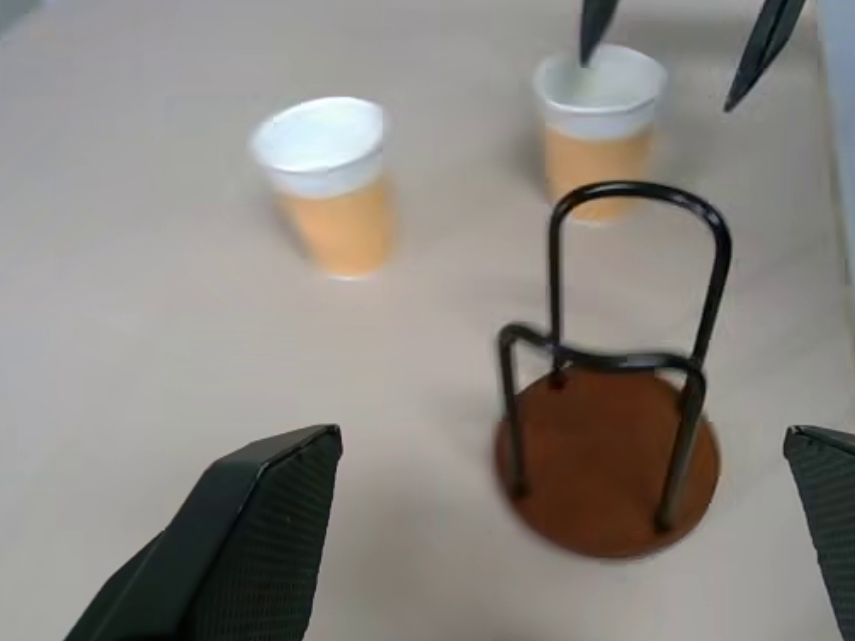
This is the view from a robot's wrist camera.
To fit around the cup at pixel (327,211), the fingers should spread six centimetres.
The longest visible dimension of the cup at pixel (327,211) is ten centimetres.
